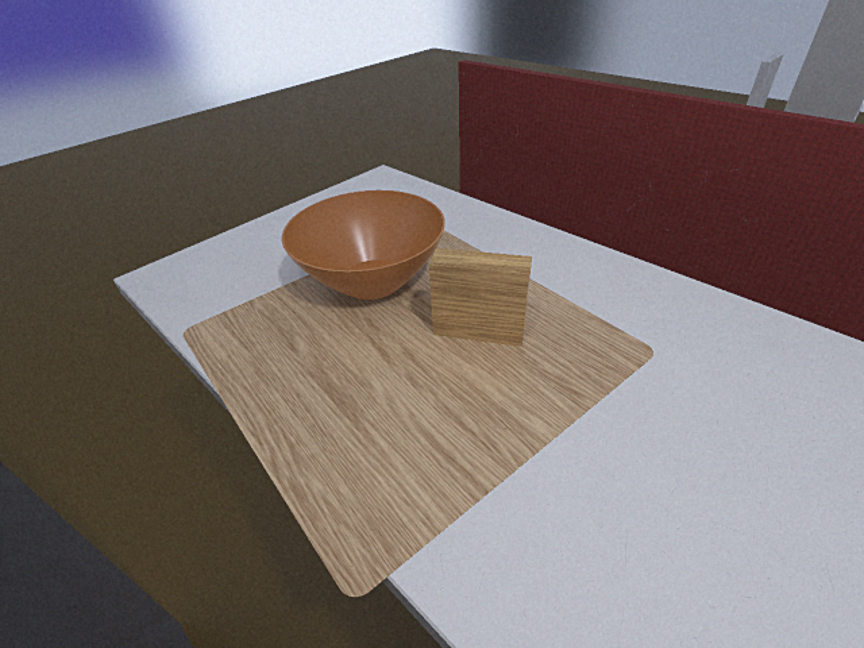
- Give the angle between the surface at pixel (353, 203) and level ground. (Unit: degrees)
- 66°.
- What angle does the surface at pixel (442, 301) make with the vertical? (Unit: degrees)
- 0°.
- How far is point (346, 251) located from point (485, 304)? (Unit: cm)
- 25.3 cm.
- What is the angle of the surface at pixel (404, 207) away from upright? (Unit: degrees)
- 27°.
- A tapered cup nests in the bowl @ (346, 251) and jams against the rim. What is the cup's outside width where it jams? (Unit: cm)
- 19.9 cm.
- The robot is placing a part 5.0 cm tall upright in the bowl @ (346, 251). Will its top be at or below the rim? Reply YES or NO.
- YES.
